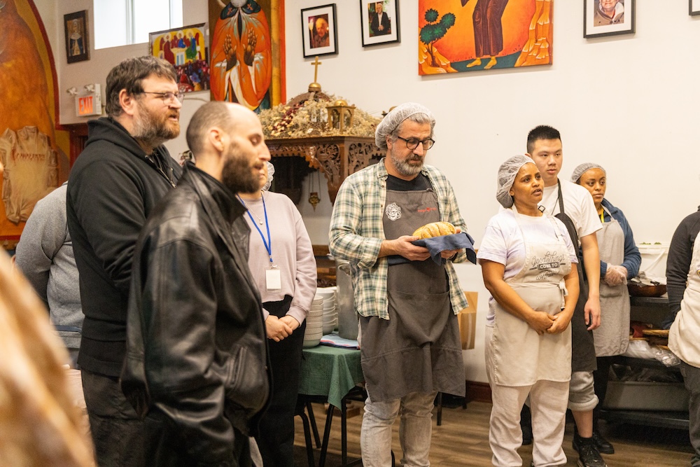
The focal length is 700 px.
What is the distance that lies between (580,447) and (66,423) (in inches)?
168

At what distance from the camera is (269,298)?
3.36 m

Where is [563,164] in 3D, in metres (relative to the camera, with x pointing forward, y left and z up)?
(5.39, -1.65, 0.53)

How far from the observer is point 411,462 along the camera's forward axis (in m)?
3.61

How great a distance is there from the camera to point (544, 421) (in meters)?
3.76

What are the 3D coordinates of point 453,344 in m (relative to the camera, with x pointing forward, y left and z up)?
(3.52, -0.52, -0.56)

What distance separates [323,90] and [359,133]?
0.95m

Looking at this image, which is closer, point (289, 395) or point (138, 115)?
point (138, 115)

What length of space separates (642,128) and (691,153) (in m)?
0.38

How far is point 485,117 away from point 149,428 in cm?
436

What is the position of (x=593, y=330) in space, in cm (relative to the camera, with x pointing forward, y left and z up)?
(414, -144, -57)

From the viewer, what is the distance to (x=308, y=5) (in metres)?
6.54

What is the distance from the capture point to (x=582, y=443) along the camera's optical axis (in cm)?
414

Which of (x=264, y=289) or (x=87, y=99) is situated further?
(x=87, y=99)

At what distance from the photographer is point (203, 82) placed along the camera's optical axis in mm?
7398

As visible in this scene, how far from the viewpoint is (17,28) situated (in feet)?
26.6

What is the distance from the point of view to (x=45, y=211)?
117 inches

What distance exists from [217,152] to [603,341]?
3.28 metres

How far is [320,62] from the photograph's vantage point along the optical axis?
6.41 m

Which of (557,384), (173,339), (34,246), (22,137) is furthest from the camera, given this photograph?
(22,137)

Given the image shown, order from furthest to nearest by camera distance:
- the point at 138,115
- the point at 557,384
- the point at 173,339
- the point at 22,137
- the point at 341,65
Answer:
the point at 22,137
the point at 341,65
the point at 557,384
the point at 138,115
the point at 173,339

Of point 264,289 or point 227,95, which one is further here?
point 227,95

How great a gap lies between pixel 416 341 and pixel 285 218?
0.90 meters
